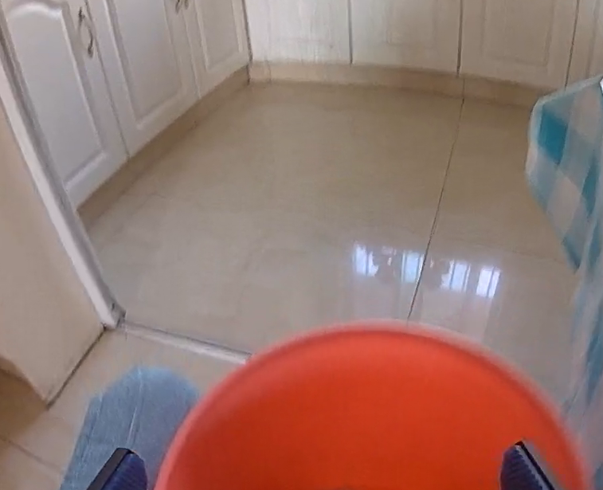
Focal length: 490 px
The range from the camera to the orange bucket at pixel 370,397 is 270 millimetres.
The photo places the spot at 541,309 at a depth of 928 millimetres.
The camera sees the spot at 307,280 at a depth of 1049 millimetres.
The camera is separated from the spot at 275,147 by 1513 millimetres.
In this image, the depth of the spot at 563,347 is roughly 848 millimetres.
The z-distance from the camera to the spot at 456,181 is 1304 millimetres.
The photo places the spot at 460,197 at a depth of 1247 millimetres.
